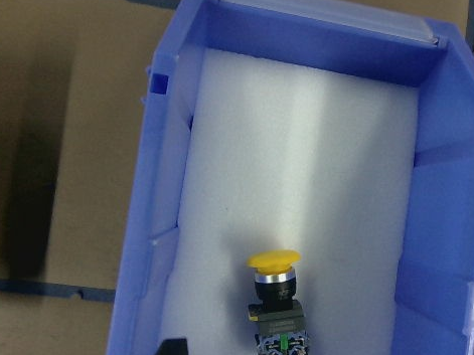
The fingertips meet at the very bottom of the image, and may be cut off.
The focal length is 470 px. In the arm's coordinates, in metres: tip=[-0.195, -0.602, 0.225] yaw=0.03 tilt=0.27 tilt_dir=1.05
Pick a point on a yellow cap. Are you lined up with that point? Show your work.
Yellow cap: at (270, 262)
Spot straight below the gripper: (278, 293)
Gap right in the picture: about -0.005 m
Gap up in the picture: about 0.020 m
Picture right, in the arm's axes = (cos(yaw), sin(yaw)) = (cos(0.03), sin(0.03)) = (1.000, 0.030)
Picture up, in the arm's axes = (-sin(yaw), cos(yaw)) = (-0.030, 1.000)
Move = gap right * picture right + gap up * picture up = -0.005 * (1.000, 0.030) + 0.020 * (-0.030, 1.000) = (-0.006, 0.020) m
Target = tip + move = (-0.195, -0.602) + (-0.006, 0.020) = (-0.201, -0.582) m
Distance to move = sqrt((-0.006)^2 + 0.020^2) = 0.021 m
Lined up (within 0.02 m)? 0.021 >= 0.02, so no
